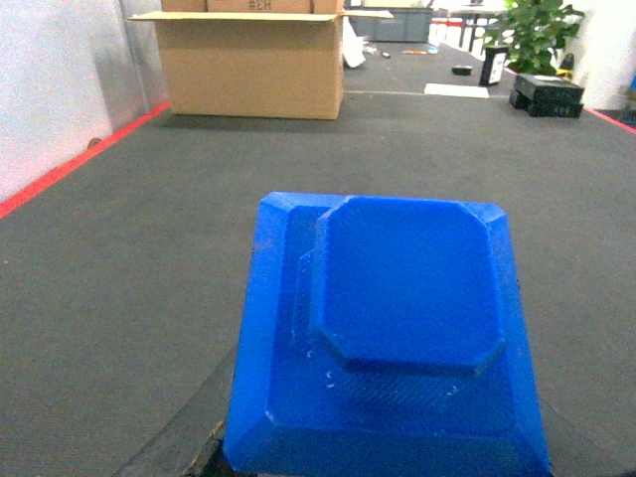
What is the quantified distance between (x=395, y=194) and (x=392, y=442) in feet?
2.200

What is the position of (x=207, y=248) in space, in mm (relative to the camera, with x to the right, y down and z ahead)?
(-164, 0, 551)

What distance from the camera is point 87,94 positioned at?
89.4 centimetres

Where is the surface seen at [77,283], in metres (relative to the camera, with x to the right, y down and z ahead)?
(-0.304, 0.043, 0.487)

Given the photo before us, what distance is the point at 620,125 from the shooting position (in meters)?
1.077

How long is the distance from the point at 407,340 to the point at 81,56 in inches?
41.91

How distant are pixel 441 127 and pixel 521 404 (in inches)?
42.39

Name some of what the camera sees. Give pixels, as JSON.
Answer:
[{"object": "cardboard box", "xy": [253, 60]}]

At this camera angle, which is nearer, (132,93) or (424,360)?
(424,360)

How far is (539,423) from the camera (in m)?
0.062

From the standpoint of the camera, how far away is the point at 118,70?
39.62 inches

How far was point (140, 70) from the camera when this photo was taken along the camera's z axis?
1.115 m

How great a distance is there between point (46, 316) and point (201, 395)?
463 mm

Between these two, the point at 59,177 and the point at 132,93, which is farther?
the point at 132,93

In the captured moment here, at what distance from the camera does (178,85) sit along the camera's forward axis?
1062 mm

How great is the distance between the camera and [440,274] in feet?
0.211

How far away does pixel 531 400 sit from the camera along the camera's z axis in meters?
0.062

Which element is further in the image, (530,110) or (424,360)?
(530,110)
